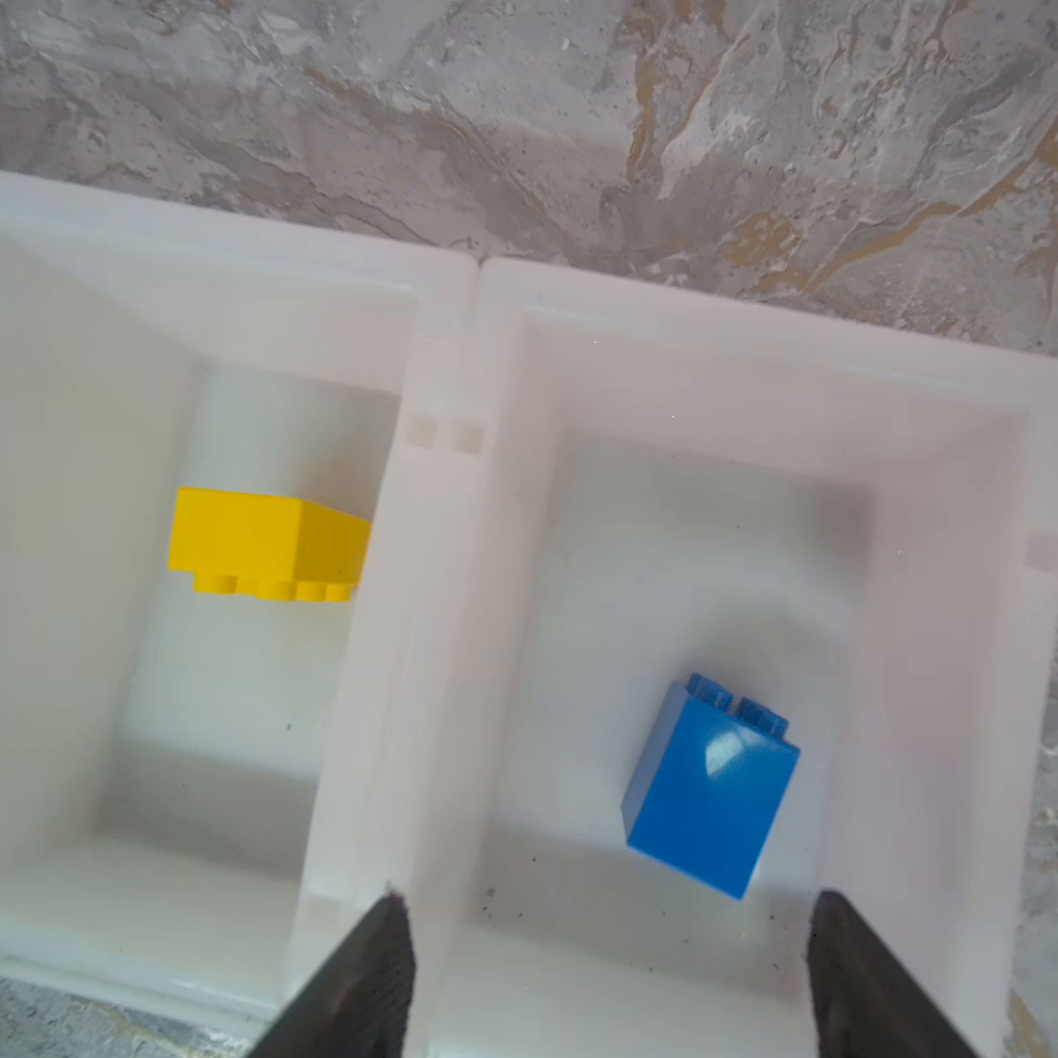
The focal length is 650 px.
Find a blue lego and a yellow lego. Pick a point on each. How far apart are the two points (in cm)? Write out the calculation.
Blue lego: at (718, 762), depth ~ 16.2 cm
Yellow lego: at (269, 546), depth ~ 15.7 cm
Offset across the image ~ 12.1 cm
Depth offset = 16.2 - 15.7 = 0.5 cm
Distance = sqrt(offset across the image**2 + depth offset**2) = sqrt(12.1**2 + 0.5**2) = 12.1 cm
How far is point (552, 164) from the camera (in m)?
0.215
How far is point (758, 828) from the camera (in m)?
0.161
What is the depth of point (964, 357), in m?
0.124
